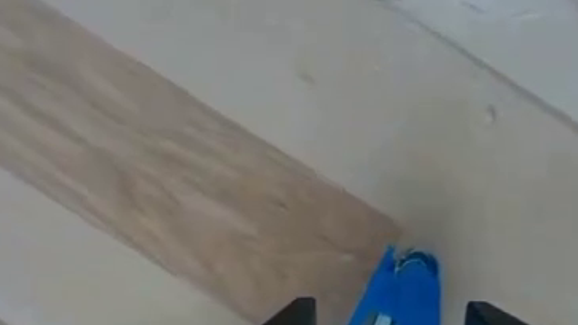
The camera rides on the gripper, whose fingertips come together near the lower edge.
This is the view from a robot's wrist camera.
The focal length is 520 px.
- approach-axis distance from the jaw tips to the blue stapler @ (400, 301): 0.5in.
